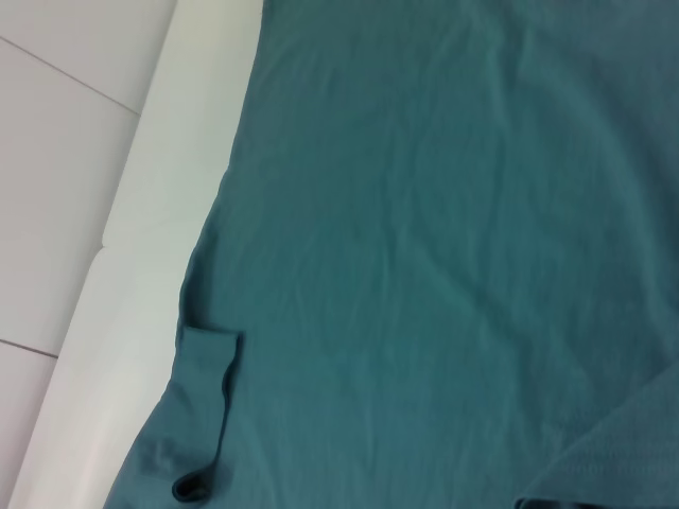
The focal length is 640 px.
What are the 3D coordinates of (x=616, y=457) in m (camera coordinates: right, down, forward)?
(0.113, 0.084, 0.272)

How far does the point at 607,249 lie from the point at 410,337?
0.428 feet

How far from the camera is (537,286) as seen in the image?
345mm

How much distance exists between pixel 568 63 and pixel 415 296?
0.169 metres

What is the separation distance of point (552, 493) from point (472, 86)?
27.4 centimetres

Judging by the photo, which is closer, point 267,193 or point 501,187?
point 501,187

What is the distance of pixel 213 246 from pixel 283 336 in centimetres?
17.4

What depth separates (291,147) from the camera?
0.601m

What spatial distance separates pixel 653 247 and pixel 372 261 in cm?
19.5

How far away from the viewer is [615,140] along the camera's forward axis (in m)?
0.343

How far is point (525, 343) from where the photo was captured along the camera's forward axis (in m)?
0.338

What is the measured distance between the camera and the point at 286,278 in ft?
1.723

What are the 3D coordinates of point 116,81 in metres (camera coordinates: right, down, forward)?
(-0.352, -0.269, 0.991)

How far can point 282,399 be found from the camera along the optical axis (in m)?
0.470

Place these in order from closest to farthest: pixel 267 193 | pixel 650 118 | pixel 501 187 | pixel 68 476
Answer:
pixel 650 118 → pixel 501 187 → pixel 267 193 → pixel 68 476

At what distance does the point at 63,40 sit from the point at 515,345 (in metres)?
0.864

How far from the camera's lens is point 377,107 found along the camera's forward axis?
0.522 m

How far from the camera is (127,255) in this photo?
0.823 metres

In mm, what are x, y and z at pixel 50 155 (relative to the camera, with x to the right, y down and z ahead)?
(-418, -144, 917)

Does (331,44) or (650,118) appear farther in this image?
(331,44)

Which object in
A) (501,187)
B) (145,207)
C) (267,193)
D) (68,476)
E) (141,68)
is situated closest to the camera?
(501,187)

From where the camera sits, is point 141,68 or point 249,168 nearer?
point 249,168

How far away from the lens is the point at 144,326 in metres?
0.707
